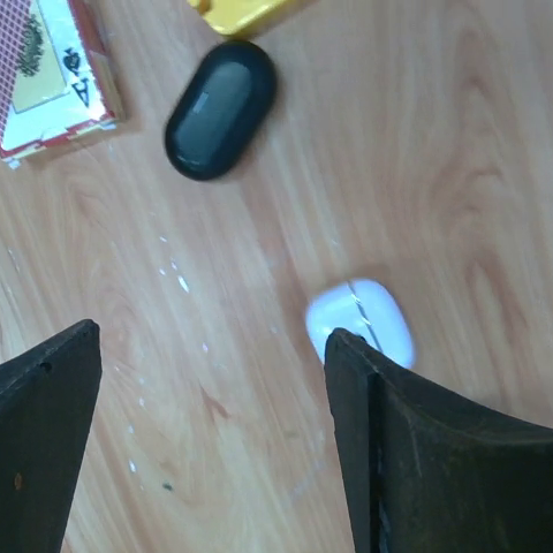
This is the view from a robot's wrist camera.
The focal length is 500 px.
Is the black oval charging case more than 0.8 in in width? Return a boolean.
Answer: True
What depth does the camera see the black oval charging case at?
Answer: 8.7 in.
